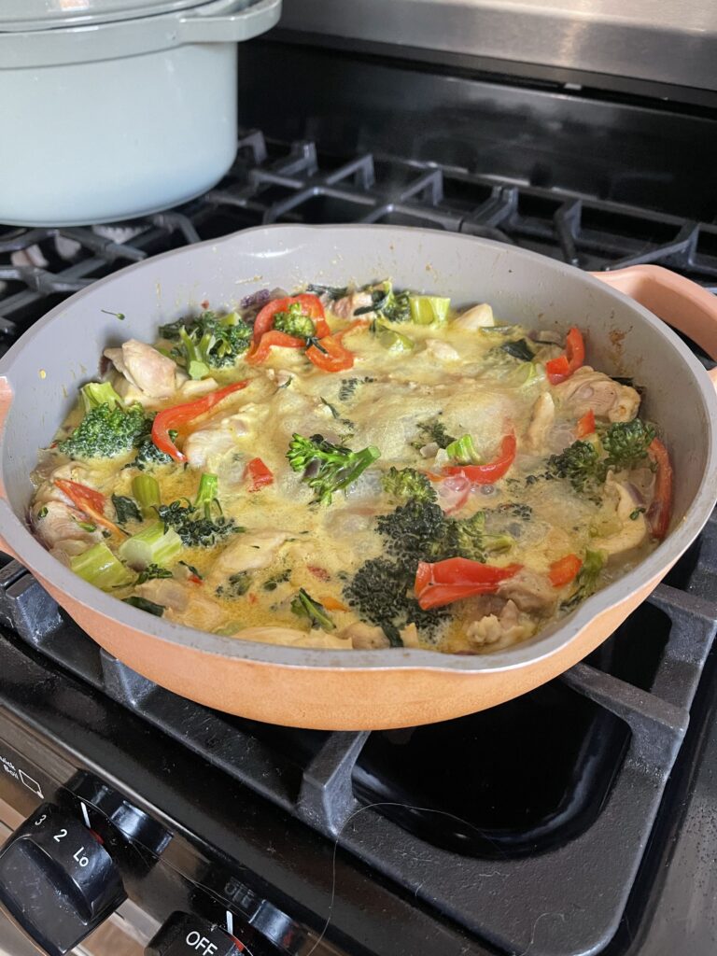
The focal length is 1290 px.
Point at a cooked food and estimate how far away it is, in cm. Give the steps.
Position in the image: (356, 472)
Edges: (35, 472), (671, 477)
Span in pixels = √((671 − 35)² + (477 − 472)²) = 636 px
Real span ≈ 25.5 cm
Depth = focal length × real span / span in pixels = 1290 × 25.5 / 636 = 51.7 cm
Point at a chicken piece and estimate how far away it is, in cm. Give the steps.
Position in the image: (294, 638)
Edges: (232, 635), (350, 642)
Span in pixels = √((350 − 232)² + (642 − 635)²) = 118 px
Real span ≈ 3.9 cm
Depth = focal length × real span / span in pixels = 1290 × 3.9 / 118 = 42.6 cm
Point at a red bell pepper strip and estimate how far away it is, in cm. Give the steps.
Position in the image: (456, 581)
Edges: (414, 587), (519, 569)
Span in pixels = √((519 − 414)² + (587 − 569)²) = 107 px
Real span ≈ 3.8 cm
Depth = focal length × real span / span in pixels = 1290 × 3.8 / 107 = 45.8 cm
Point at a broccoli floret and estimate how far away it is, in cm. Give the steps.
Position in the image: (405, 555)
Edges: (359, 611), (480, 512)
Span in pixels = √((480 − 359)² + (611 − 512)²) = 156 px
Real span ≈ 5.9 cm
Depth = focal length × real span / span in pixels = 1290 × 5.9 / 156 = 48.8 cm
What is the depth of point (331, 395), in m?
0.569
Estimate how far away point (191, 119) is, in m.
0.635
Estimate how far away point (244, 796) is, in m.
0.425
